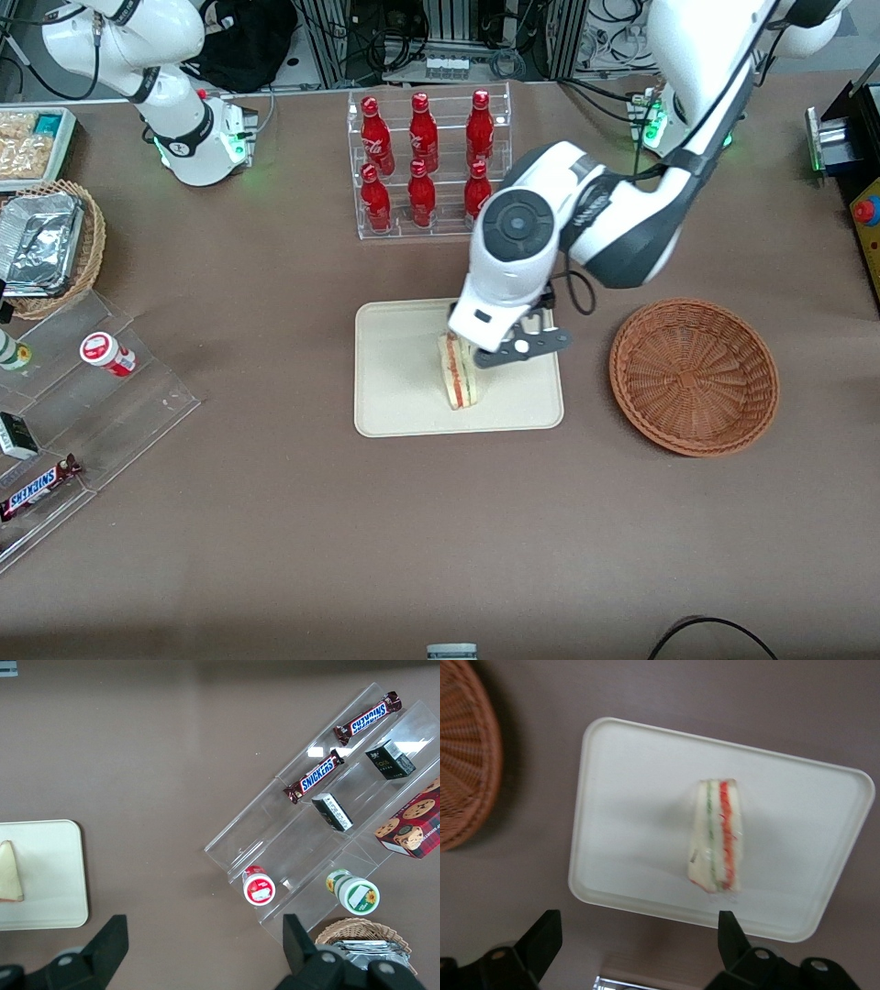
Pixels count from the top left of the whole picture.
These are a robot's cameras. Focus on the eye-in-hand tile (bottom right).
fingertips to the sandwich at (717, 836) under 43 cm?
Yes.
